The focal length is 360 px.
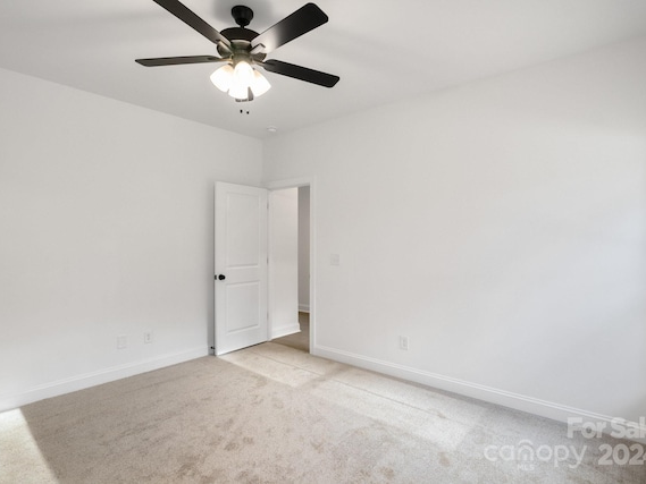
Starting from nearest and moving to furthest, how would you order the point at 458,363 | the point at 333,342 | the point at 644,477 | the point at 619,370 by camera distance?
the point at 644,477 → the point at 619,370 → the point at 458,363 → the point at 333,342

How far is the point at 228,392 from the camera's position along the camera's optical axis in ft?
10.2

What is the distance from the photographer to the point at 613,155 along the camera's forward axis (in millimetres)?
2476

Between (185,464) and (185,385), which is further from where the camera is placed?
(185,385)

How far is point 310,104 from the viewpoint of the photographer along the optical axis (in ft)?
11.7

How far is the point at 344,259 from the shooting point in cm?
391

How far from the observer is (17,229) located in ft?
9.50

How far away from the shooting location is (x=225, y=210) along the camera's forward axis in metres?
4.21

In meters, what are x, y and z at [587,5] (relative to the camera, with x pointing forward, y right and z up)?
(2.06, 1.49, 1.34)

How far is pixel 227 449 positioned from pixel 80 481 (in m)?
0.79

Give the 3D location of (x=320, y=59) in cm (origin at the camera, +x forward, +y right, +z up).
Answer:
(265, -2, 133)

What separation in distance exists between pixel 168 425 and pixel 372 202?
8.52ft

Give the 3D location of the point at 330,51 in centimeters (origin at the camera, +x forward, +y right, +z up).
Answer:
(254, 6, 133)

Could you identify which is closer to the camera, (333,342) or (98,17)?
(98,17)

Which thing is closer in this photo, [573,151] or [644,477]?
[644,477]

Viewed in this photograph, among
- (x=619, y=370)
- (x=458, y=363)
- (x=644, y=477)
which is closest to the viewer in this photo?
(x=644, y=477)

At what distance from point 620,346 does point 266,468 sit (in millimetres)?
2428

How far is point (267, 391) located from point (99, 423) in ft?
4.10

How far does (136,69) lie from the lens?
282 cm

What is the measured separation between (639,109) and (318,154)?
2.75 meters

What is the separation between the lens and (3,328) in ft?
9.29

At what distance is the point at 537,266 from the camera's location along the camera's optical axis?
276 centimetres

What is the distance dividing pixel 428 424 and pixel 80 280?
3134mm
